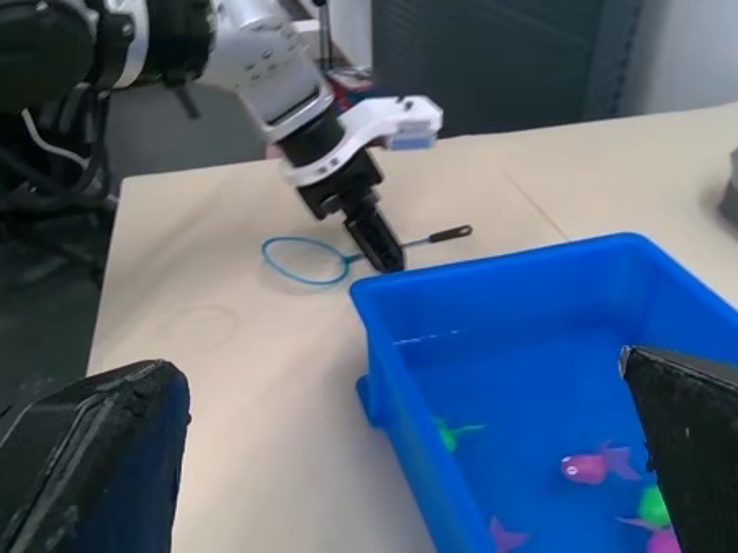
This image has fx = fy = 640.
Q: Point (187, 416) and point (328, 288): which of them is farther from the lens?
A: point (328, 288)
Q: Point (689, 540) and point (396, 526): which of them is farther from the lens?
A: point (396, 526)
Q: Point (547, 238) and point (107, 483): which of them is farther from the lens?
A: point (547, 238)
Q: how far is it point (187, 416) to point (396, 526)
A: 237 millimetres
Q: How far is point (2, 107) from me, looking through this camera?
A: 305 millimetres
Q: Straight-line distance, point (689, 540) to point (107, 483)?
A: 72 millimetres
